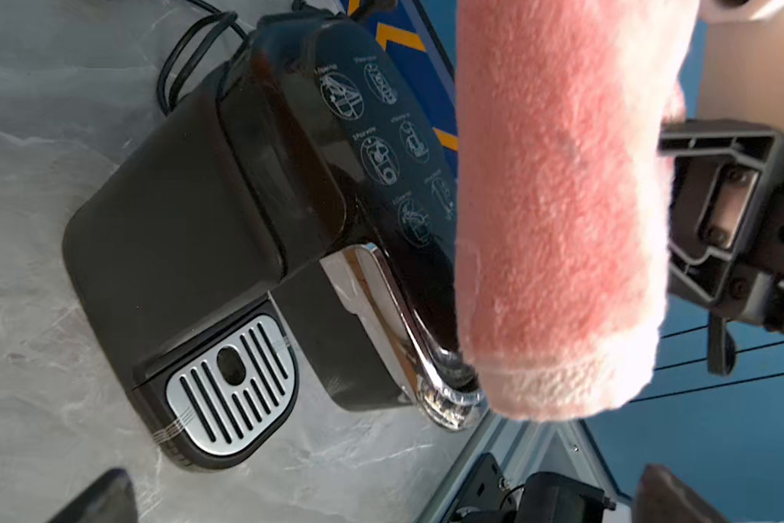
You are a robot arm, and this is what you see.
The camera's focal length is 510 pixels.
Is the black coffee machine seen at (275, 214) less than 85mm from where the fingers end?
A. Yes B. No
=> B. No
